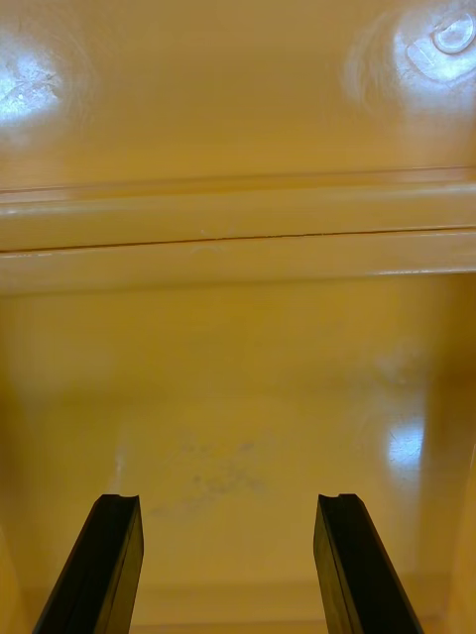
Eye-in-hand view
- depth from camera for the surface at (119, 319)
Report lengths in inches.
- It's roughly 8.2 in from the lens.
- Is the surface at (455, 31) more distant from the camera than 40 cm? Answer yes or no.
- no
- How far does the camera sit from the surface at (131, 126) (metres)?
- The depth is 0.178 m.
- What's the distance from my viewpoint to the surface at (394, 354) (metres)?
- About 0.216 m.
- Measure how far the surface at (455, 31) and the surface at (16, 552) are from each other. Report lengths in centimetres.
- My estimate is 38.2 cm.
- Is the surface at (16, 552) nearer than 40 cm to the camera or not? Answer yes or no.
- yes
